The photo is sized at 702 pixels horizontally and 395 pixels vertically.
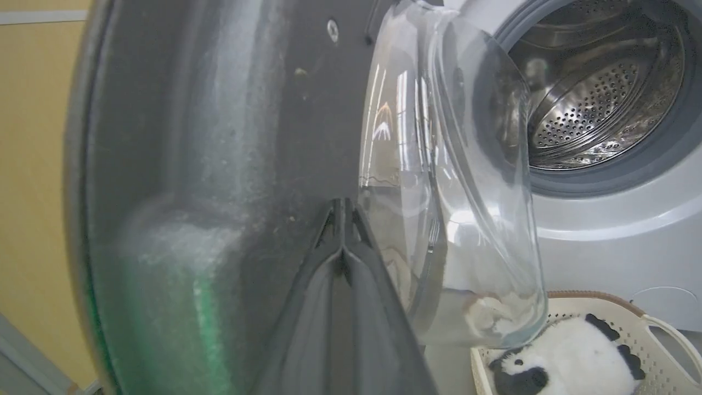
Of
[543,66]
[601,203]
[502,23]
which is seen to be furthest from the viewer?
[543,66]

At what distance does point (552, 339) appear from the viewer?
44.4 centimetres

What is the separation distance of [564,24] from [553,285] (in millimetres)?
582

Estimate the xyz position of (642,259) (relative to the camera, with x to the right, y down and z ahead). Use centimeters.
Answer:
(51.8, 11.9, 43.6)

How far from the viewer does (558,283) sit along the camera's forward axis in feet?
1.694

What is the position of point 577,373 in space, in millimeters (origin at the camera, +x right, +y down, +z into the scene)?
(356, 282, 387)

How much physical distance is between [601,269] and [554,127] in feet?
1.353

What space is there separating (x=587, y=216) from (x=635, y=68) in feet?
1.366

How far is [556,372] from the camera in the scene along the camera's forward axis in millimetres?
401

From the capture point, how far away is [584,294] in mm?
458

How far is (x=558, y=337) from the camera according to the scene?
442 mm

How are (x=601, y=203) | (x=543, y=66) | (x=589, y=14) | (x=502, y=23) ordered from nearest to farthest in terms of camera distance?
1. (x=502, y=23)
2. (x=601, y=203)
3. (x=589, y=14)
4. (x=543, y=66)

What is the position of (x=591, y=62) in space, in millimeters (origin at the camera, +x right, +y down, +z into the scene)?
(595, -317, 614)

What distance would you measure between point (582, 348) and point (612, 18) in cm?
67.3

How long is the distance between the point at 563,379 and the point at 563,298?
13.5 centimetres

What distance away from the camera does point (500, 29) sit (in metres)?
0.379

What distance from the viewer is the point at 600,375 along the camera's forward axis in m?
0.376

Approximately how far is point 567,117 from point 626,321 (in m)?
0.503

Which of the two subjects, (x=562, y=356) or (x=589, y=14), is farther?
(x=589, y=14)

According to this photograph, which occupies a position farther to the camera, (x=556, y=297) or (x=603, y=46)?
(x=603, y=46)

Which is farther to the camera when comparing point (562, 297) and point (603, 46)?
point (603, 46)

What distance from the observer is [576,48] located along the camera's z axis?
0.614 meters

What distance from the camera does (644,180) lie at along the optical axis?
1.305ft
